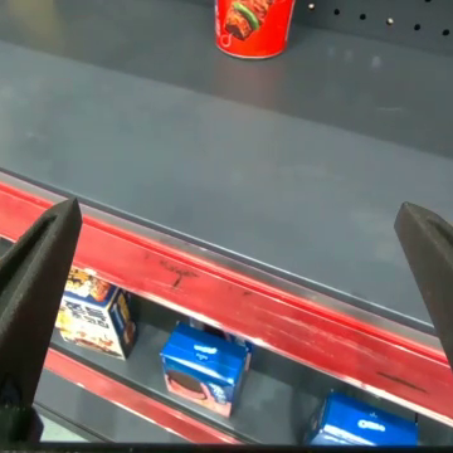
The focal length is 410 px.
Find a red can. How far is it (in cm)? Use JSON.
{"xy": [252, 19], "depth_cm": 35.7}
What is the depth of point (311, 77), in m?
0.36
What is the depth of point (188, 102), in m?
0.34
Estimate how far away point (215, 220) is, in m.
0.26
